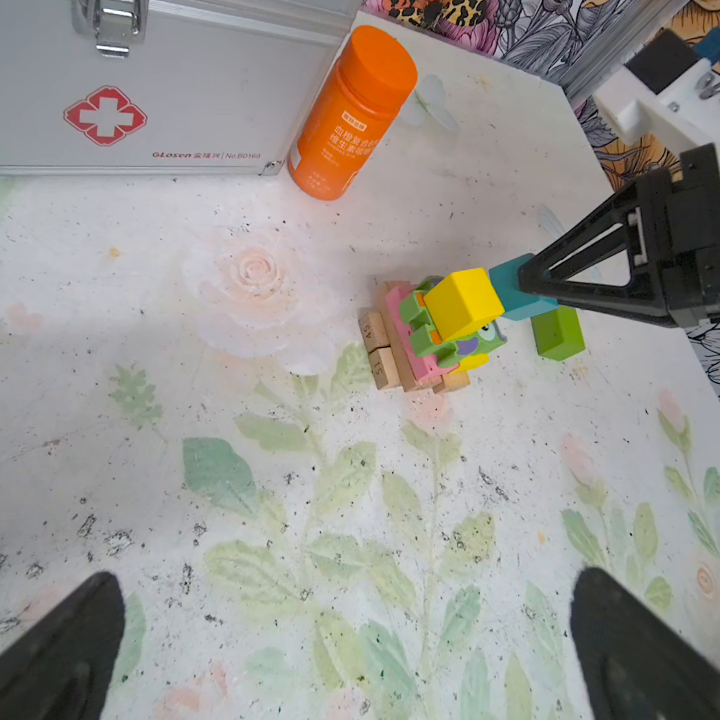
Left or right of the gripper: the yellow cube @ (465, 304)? right
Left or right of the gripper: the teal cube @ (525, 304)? right
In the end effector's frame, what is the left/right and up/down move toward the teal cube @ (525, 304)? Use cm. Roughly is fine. 11 right; 3 down
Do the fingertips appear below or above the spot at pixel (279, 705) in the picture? above
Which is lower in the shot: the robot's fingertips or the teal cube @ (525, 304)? the robot's fingertips
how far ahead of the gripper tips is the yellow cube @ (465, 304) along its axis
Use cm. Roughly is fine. 19
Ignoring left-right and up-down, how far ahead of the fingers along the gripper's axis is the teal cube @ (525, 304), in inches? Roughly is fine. 8
